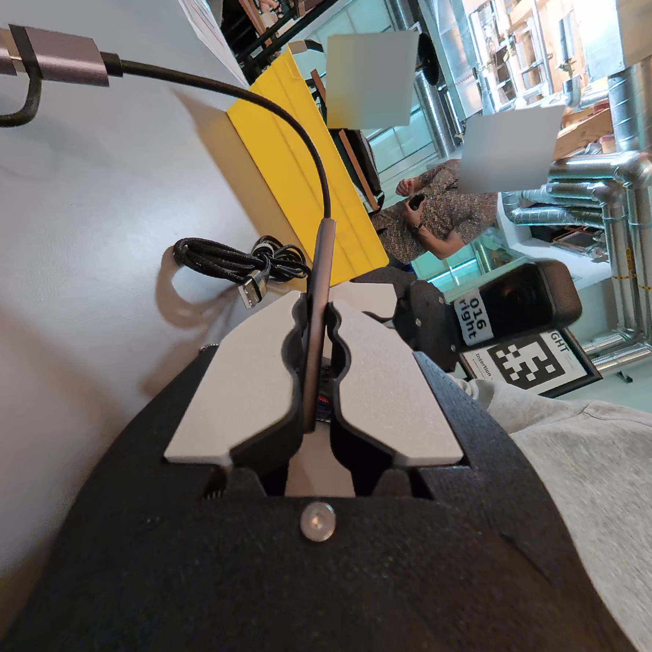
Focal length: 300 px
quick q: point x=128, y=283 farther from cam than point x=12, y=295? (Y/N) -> Y
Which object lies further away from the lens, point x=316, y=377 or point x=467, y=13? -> point x=467, y=13
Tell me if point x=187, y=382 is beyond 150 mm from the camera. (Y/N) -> N
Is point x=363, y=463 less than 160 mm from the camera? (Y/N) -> Y
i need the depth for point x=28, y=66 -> 91 mm
